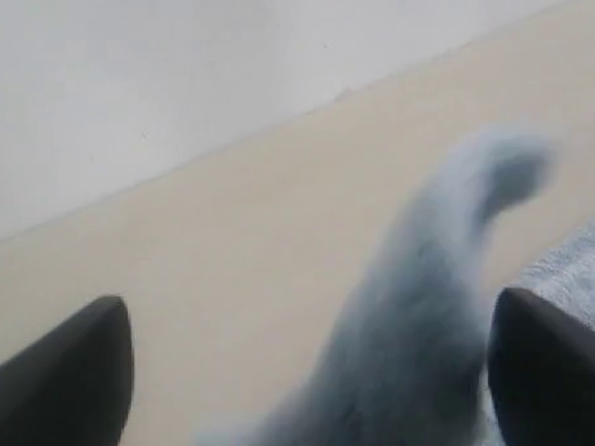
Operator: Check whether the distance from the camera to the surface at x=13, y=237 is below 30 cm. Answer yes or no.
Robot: No.
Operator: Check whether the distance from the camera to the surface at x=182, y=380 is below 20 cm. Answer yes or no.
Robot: No.
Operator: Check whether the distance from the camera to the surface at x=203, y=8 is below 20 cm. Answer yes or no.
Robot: No.
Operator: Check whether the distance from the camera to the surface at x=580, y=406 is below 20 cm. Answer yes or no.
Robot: Yes.
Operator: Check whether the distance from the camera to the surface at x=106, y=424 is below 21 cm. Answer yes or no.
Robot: Yes.
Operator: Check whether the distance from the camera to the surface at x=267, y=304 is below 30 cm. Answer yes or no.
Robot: No.
